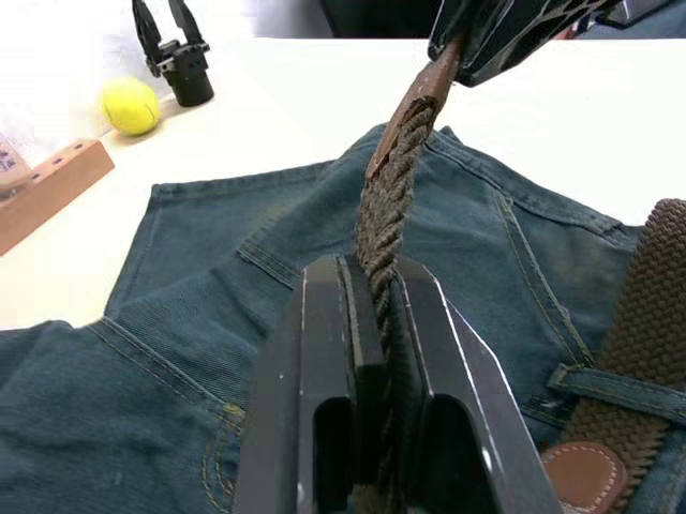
distance camera to the braided belt at [381, 221]: 7.8 centimetres
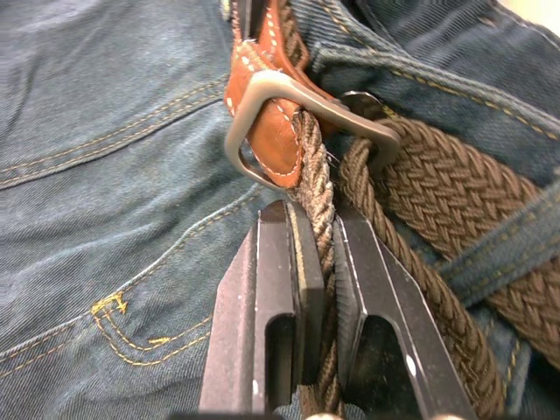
distance camera to the spot at pixel [28, 398]: 13.1 centimetres
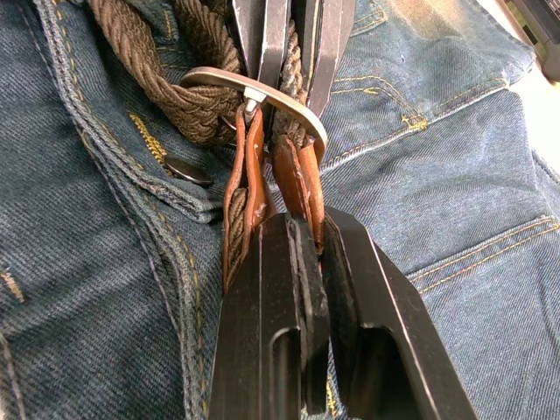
distance camera to the buckle at [262, 92]: 9.2 centimetres
